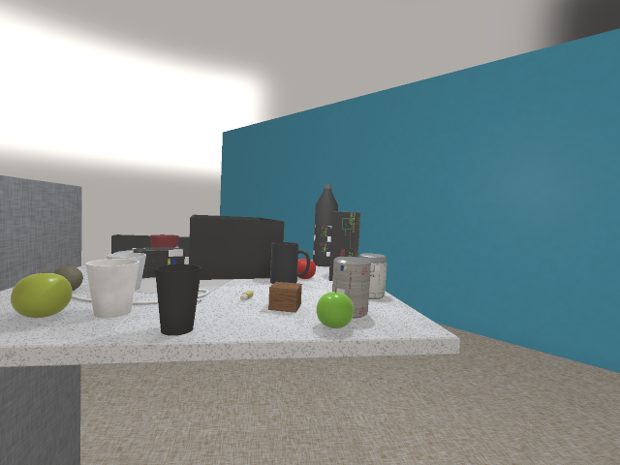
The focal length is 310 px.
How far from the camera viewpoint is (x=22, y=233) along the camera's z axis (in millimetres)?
888

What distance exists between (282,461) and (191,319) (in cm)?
116.8

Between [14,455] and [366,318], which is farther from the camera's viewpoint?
[14,455]

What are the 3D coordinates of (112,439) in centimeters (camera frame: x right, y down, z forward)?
(-88.0, 92.4, 138.3)

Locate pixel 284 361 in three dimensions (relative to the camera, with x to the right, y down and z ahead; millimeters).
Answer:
(-181, 910, 2181)

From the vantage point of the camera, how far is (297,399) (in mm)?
1747

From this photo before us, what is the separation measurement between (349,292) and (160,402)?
1.596 meters

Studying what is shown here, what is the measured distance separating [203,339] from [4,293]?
1.675ft

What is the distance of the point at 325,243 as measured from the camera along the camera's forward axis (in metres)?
1.161

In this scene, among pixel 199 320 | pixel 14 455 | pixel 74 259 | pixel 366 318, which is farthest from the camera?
pixel 74 259

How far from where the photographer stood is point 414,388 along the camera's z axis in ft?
6.288

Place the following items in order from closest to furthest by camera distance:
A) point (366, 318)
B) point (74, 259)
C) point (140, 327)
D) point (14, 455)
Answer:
point (140, 327) < point (366, 318) < point (14, 455) < point (74, 259)

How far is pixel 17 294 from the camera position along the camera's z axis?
0.487 m

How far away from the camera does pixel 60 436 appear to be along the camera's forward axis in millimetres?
1104

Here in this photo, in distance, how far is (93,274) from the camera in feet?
1.702

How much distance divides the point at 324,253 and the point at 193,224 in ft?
1.654

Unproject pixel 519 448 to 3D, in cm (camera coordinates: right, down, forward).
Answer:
(98.6, 101.3, 145.6)

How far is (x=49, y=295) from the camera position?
0.502 m

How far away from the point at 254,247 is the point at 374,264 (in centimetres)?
35.3

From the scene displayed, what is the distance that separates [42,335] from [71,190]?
0.860 m

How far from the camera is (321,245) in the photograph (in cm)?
116.4

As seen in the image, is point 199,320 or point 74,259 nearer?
point 199,320
